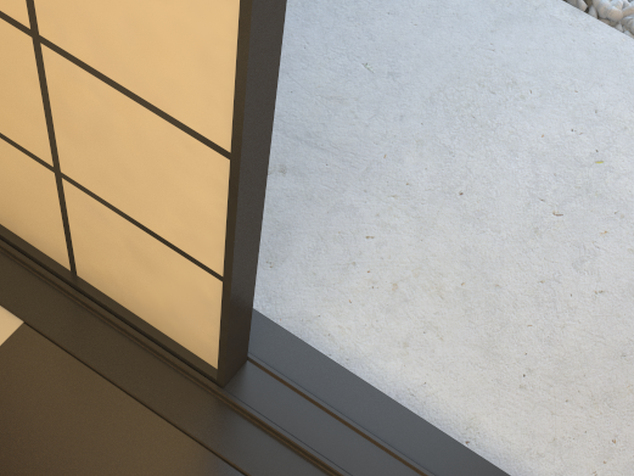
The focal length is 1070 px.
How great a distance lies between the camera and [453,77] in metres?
2.31

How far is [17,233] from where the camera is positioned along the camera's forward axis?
5.79 feet

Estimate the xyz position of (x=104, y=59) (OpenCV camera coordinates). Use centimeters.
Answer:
(-25, -20, 127)

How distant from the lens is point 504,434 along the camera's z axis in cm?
184

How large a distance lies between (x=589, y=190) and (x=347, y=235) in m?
0.51

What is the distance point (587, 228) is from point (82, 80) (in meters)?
1.14

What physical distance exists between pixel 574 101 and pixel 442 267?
53 centimetres

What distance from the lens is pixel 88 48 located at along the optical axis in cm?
127

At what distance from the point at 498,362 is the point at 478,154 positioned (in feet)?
1.56

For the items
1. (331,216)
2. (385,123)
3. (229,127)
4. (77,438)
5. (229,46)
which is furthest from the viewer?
(385,123)

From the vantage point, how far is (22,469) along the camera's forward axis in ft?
5.16

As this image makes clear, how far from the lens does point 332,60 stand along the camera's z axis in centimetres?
230

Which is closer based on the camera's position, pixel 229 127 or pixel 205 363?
pixel 229 127

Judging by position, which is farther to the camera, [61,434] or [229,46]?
[61,434]

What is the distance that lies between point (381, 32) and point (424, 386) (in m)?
0.85

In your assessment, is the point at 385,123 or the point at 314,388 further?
the point at 385,123

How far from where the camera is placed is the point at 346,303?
6.42 ft

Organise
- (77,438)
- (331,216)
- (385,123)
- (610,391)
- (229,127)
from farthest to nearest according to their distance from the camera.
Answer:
1. (385,123)
2. (331,216)
3. (610,391)
4. (77,438)
5. (229,127)

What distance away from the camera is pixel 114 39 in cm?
123

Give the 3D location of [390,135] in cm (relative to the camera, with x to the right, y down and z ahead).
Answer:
(15, -20, 220)

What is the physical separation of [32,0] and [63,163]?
287mm

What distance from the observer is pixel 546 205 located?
2.14 metres

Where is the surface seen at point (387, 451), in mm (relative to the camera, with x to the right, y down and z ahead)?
(109, 327, 1633)
